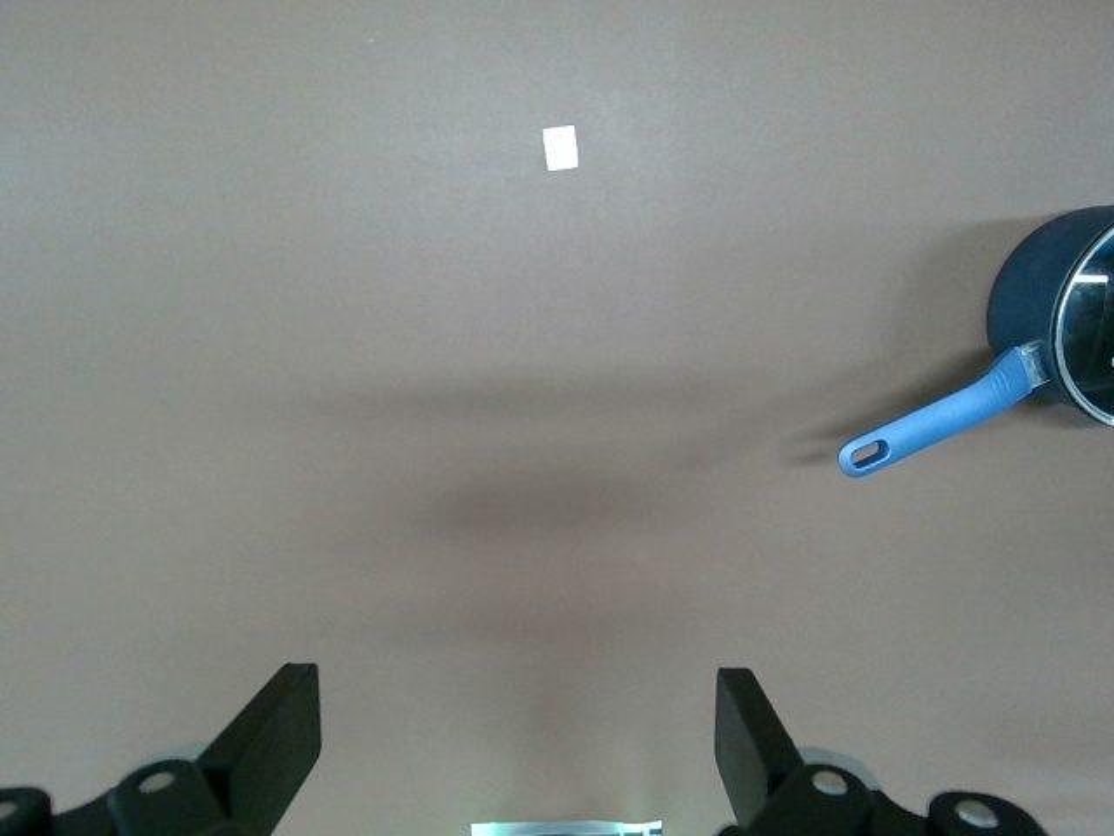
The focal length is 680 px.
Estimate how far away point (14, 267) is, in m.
0.530
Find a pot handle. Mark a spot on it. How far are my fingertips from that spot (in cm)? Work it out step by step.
Where the fingertips would meet: at (520, 680), depth ≈ 16.4 cm
Pot handle: at (1015, 373), depth ≈ 48.8 cm
Forward = object depth - fingertip depth = 48.8 - 16.4 = 32.4 cm
Right of the fingertips ≈ 34.1 cm
Down from the fingertips ≈ -10.0 cm
Distance = sqrt(forward^2 + right^2 + down^2) = sqrt(32.4^2 + 34.1^2 + (-10.0)^2) = 48.1 cm
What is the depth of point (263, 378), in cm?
55.8
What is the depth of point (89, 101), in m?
0.501
